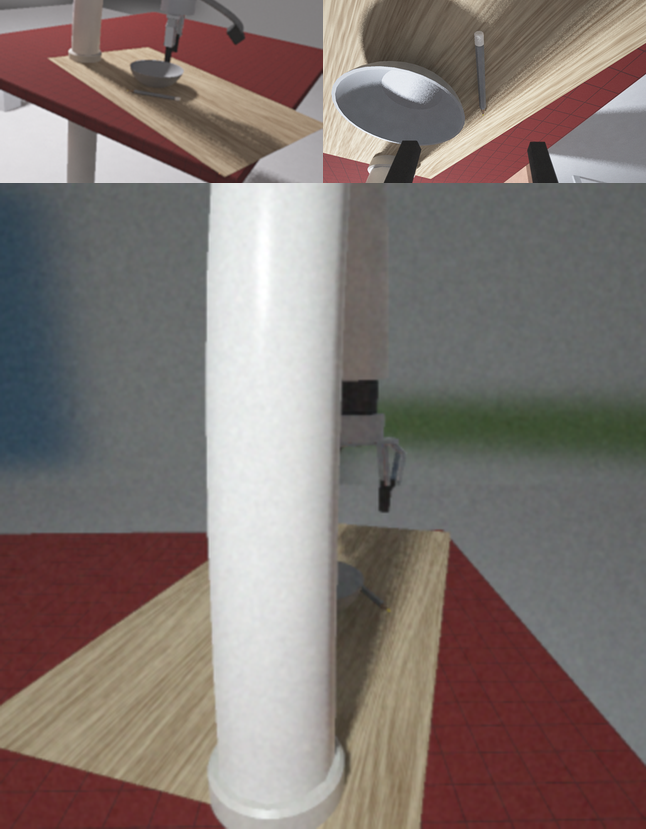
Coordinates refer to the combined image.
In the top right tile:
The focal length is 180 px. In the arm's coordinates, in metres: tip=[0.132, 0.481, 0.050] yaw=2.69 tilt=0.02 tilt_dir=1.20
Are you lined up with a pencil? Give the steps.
Pencil: pixel (480, 68)
Where the gripper would land: (477, 64)
Gap right in the image ≈ 0.003 m
Gap up in the image ≈ -0.005 m
Image right, in the arm's axes = (cos(yaw), sin(yaw)) = (cos(2.69), sin(2.69)) = (-0.900, 0.436)
Image up, in the arm's axes = (-sin(yaw), cos(yaw)) = (-0.436, -0.900)
Move = gap right · image right + gap up · image up = 0.003 · (-0.900, 0.436) + (-0.005) · (-0.436, -0.900) = (-0.001, 0.006) m
Target = tip + move = (0.132, 0.481) + (-0.001, 0.006) = (0.131, 0.487) m
Length of the move = √((-0.001)² + 0.006²) = 0.006 m
Lined up (within 0.02 m)? 0.006 < 0.02, so yes
